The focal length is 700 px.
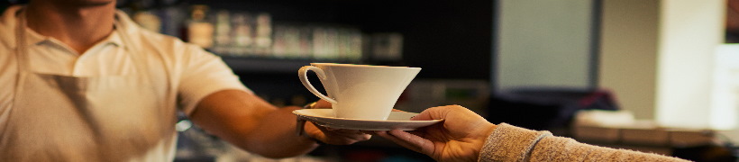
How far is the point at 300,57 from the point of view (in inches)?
182

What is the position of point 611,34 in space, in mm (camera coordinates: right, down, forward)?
(1827, -350, 5305)

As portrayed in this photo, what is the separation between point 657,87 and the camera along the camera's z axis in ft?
17.5

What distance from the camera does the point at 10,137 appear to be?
1434 mm

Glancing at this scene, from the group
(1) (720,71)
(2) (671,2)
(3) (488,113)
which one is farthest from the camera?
(1) (720,71)

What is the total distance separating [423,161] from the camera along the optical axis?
3785mm

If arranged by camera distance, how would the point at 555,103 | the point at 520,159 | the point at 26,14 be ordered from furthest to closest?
the point at 555,103, the point at 26,14, the point at 520,159

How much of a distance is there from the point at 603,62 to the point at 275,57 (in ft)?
8.21

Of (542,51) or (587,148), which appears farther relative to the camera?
(542,51)

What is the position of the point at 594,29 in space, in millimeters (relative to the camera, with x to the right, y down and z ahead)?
(1695, -391, 5297)

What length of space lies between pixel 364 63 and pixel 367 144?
87 centimetres

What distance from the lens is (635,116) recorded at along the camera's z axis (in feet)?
17.9

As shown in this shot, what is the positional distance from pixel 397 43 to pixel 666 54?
2.09 meters

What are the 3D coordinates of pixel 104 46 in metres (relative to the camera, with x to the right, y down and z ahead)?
(-0.59, -0.08, 1.56)

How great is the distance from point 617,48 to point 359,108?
4630mm

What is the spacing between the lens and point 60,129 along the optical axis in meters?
1.47

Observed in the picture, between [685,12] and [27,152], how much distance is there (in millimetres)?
5011

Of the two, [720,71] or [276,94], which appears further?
[720,71]

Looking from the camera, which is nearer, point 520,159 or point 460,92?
point 520,159

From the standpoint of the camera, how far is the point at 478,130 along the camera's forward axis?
3.77ft

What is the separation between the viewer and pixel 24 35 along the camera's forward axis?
1.49 metres

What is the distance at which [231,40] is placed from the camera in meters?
4.32

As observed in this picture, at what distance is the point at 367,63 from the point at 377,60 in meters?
0.11
